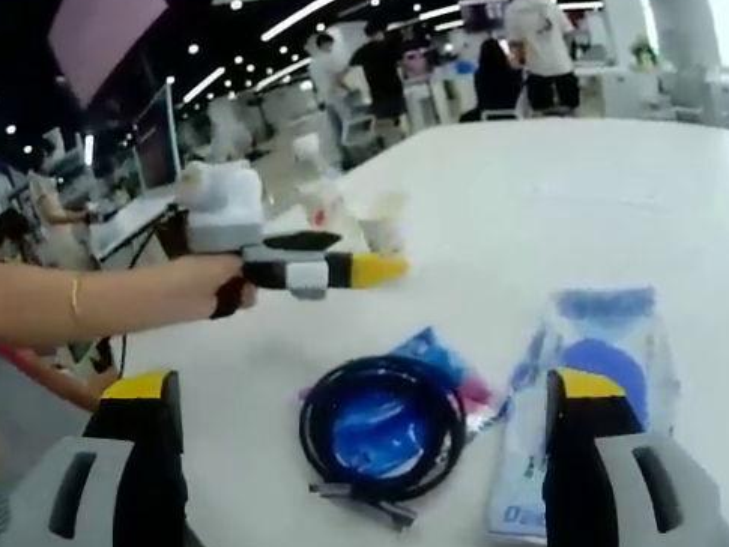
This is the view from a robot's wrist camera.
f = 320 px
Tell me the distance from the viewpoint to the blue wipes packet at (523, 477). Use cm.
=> Its depth is about 15 centimeters.
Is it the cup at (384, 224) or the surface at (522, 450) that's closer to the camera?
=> The surface at (522, 450) is the nearer one.
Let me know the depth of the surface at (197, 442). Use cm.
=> About 24 centimeters.
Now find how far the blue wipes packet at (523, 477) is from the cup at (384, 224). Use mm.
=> approx 271 millimeters
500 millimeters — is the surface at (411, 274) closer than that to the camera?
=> yes
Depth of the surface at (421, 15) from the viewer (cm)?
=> 392 centimeters.
